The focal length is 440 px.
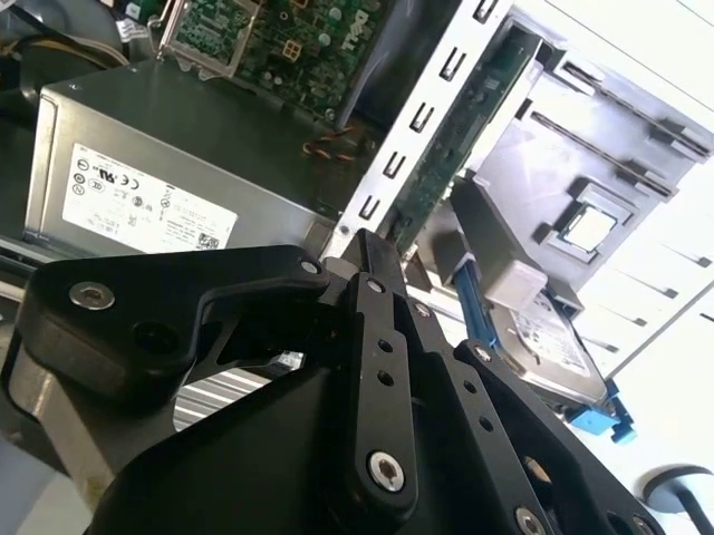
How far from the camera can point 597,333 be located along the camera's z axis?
0.453 m

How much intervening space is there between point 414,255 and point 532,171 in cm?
12.7

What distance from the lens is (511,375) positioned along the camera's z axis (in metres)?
0.111

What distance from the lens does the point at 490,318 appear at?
30.8 centimetres

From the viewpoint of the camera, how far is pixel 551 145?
343mm

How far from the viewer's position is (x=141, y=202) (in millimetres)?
212

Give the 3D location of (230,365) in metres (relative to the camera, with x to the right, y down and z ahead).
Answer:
(-0.028, 0.022, 0.098)

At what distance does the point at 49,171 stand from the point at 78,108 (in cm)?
3.6

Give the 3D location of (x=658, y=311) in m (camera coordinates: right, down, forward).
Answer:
(0.303, 0.045, 0.438)

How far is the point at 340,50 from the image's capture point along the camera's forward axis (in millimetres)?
305

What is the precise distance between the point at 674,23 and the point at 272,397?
382mm

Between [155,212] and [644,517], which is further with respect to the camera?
[155,212]

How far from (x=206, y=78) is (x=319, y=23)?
0.084 meters

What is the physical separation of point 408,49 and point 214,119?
0.124 meters

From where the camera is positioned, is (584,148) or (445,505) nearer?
(445,505)

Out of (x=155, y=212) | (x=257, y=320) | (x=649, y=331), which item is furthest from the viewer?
(x=649, y=331)

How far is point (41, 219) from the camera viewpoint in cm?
21.8

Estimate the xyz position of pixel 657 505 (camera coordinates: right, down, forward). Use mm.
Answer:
(1405, 1115, 2036)

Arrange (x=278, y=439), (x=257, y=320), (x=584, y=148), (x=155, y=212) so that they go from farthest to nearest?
(x=584, y=148), (x=155, y=212), (x=257, y=320), (x=278, y=439)

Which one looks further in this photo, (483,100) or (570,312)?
(570,312)

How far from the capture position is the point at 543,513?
2.62 inches

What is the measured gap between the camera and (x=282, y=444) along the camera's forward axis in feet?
0.220

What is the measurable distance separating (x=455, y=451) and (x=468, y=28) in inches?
5.76
